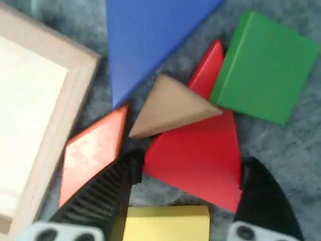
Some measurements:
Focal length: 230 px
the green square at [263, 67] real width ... 3 cm
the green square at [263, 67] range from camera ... 9 cm
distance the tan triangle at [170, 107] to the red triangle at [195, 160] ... 4 cm
